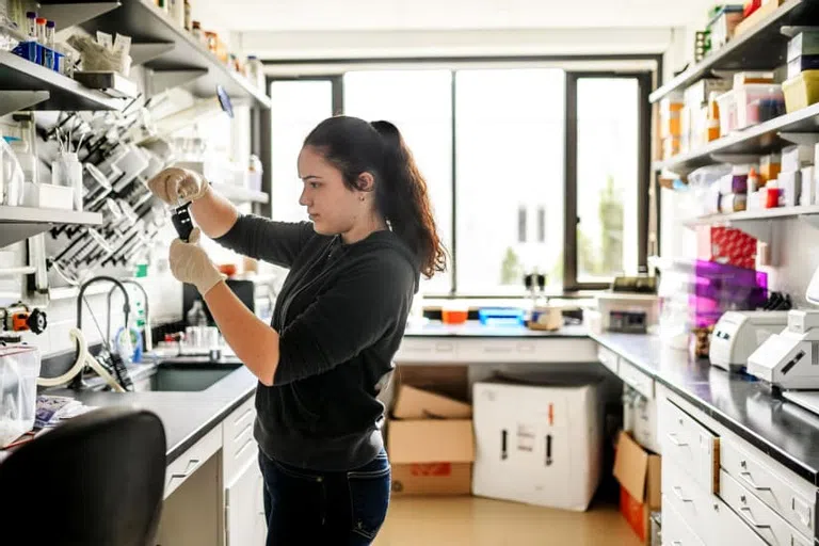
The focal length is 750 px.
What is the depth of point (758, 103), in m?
2.529
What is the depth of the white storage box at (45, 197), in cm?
176.6
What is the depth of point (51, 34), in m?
1.858
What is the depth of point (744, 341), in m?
2.537
